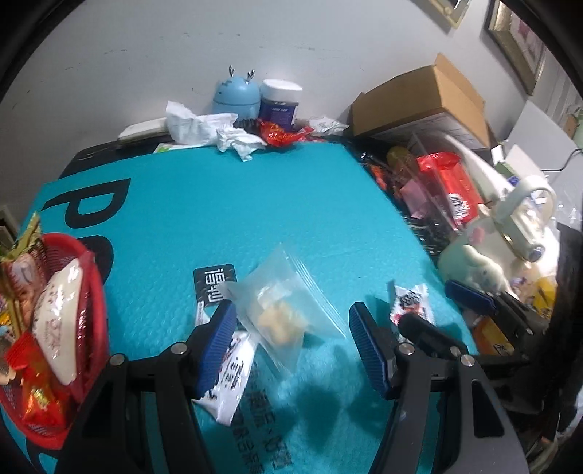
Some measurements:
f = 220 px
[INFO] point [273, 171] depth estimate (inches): 11.8
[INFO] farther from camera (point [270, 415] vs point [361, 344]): point [270, 415]
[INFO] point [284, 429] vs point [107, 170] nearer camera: point [284, 429]
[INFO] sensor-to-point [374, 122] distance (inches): 14.5
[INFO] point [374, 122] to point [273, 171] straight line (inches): 9.5
